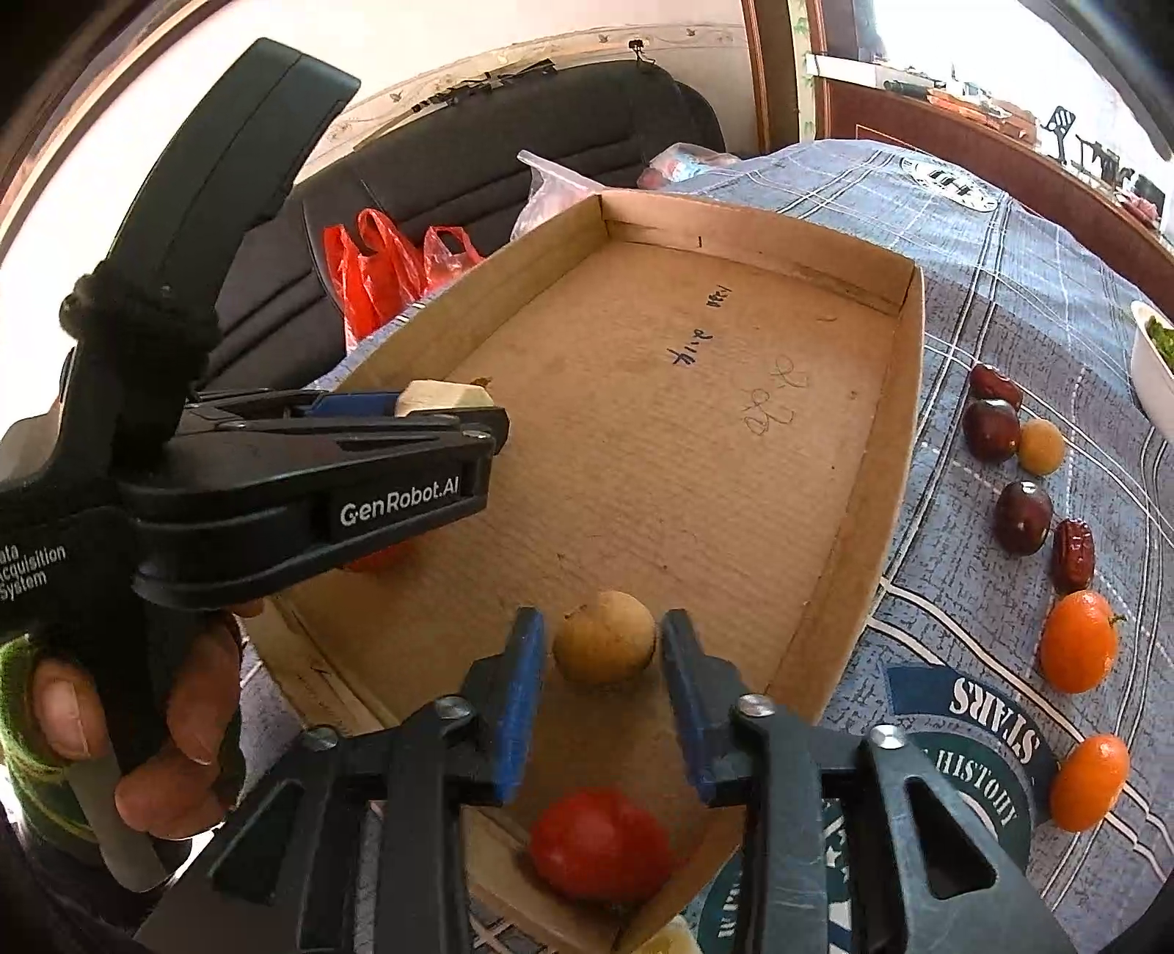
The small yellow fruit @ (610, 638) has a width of 0.028 m.
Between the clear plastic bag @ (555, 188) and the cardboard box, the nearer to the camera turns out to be the cardboard box.
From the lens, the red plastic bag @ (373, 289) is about 0.751 m away.
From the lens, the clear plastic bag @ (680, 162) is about 0.692 m away.
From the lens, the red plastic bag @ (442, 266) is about 0.644 m away.
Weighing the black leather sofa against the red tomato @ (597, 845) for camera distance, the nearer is the red tomato.
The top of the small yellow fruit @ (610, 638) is 0.028 m above the work surface.
